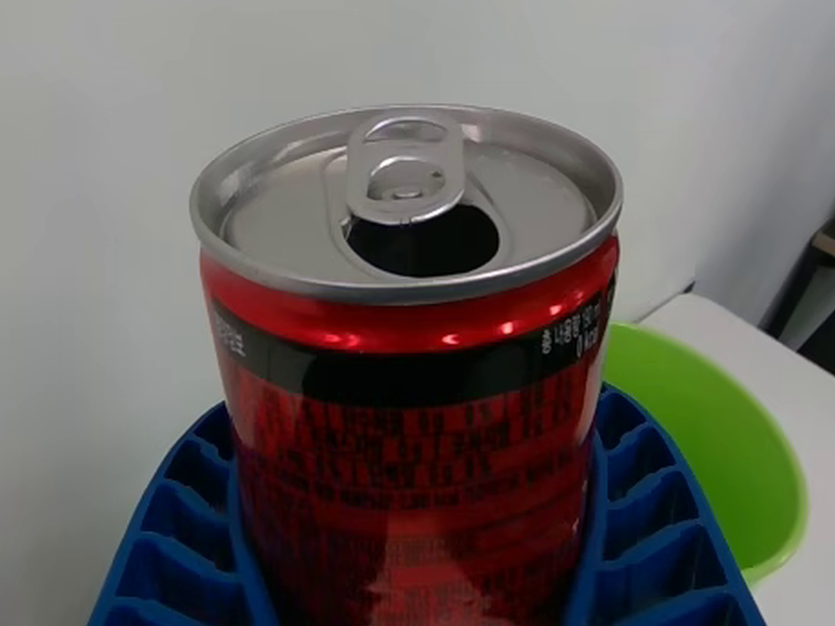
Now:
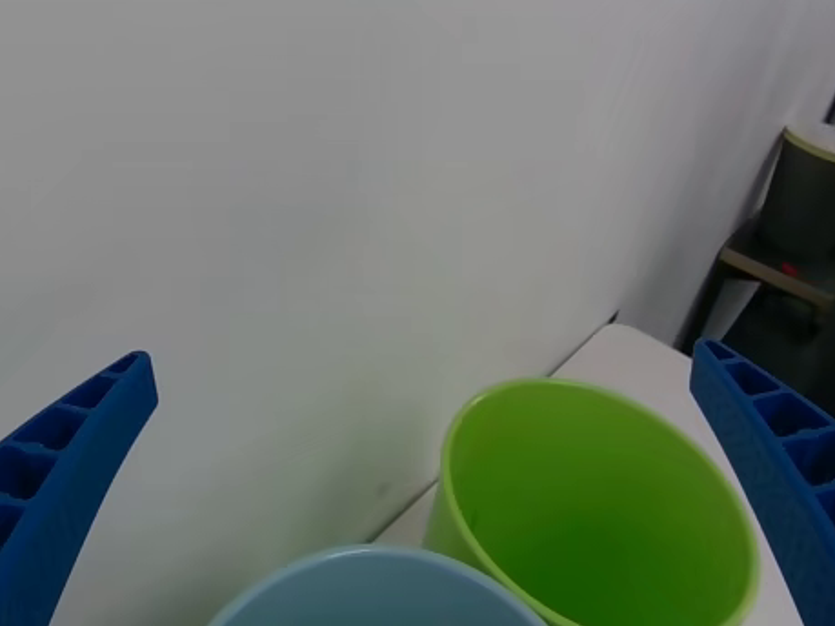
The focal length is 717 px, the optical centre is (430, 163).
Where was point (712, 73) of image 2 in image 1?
[814, 35]
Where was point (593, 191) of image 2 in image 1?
[674, 147]
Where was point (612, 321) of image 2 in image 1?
[688, 290]
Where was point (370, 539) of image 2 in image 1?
hidden
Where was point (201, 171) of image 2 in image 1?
[260, 62]
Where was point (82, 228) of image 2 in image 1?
[143, 102]
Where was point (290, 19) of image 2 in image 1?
out of view
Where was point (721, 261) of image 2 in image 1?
[813, 246]
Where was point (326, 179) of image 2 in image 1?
[387, 89]
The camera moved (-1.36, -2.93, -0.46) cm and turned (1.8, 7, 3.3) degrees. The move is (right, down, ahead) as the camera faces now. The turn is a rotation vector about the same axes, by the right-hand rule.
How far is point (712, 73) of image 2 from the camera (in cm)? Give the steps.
In image 1: (814, 35)
Lens distortion: small
Without the rotation = (814, 35) rotated by (-1.8, -7, -3.3) degrees = (699, 46)
Disparity in y = 46 - 73 = -27 px
Pixels from centre = 46 - 163 = -117 px
Depth = (focal length * move down - pixels from centre * move ahead) / disparity = (717 * (-2.93) - (-117) * (-0.46)) / (-27) = (-2100.81 - 53.82) / (-27) = -2154.63 / (-27) = 79.8 cm
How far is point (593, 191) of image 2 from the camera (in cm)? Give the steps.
In image 1: (674, 147)
Lens distortion: small
Without the rotation = (674, 147) rotated by (-1.8, -7, -3.3) degrees = (579, 159)
Disparity in y = 159 - 191 = -32 px
Pixels from centre = 159 - 163 = -4 px
Depth = (focal length * move down - pixels from centre * move ahead) / disparity = (717 * (-2.93) - (-4) * (-0.46)) / (-32) = (-2100.81 - 1.84) / (-32) = -2102.65 / (-32) = 65.7 cm
